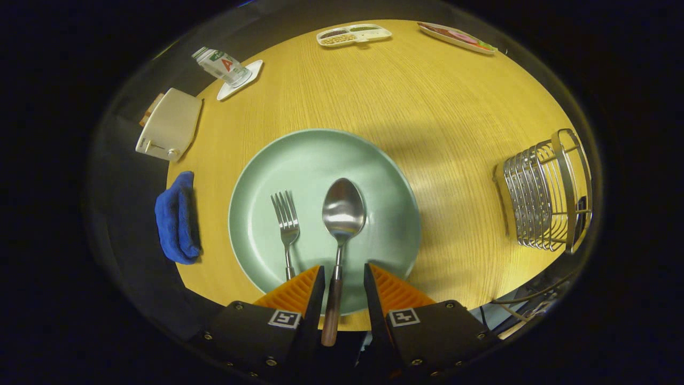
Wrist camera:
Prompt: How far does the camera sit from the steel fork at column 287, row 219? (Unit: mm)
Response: 179 millimeters.

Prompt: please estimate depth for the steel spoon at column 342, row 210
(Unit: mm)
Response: 159 millimeters.

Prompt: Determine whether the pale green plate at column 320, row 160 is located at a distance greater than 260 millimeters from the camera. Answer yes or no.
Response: No.

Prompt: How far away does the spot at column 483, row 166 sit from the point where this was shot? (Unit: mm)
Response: 142 millimeters.

